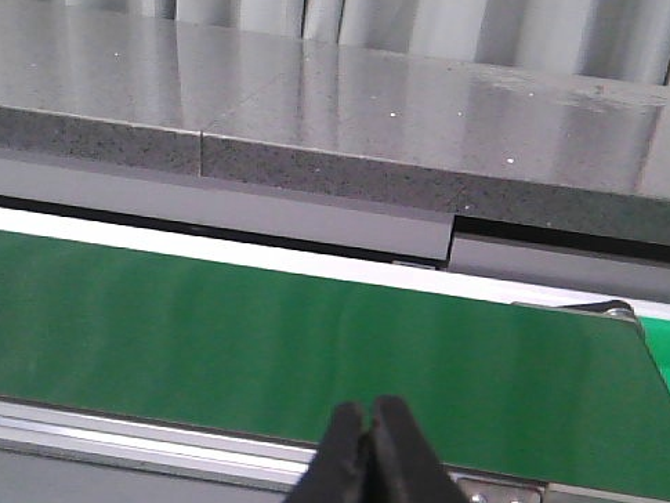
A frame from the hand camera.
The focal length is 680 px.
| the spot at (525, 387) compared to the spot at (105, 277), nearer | The spot at (525, 387). |
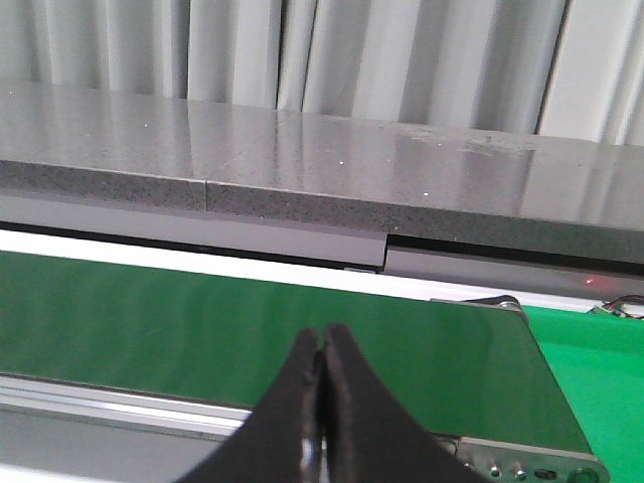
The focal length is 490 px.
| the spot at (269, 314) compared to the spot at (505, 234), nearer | The spot at (269, 314). |
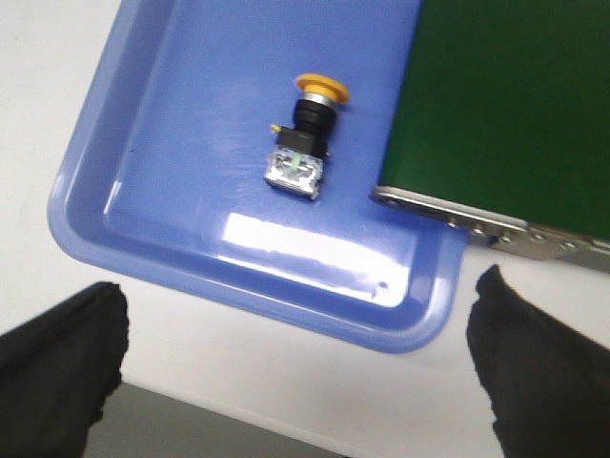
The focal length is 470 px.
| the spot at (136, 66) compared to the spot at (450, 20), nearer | The spot at (450, 20). |
